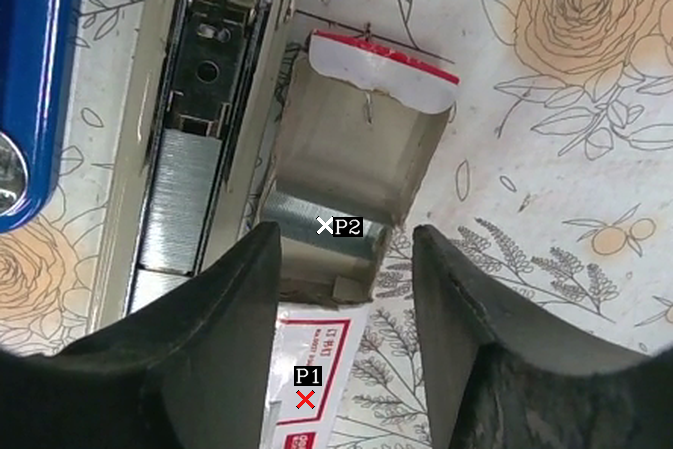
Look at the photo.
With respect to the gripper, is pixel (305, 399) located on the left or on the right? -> left
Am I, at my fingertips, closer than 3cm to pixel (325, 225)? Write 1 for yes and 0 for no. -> 1
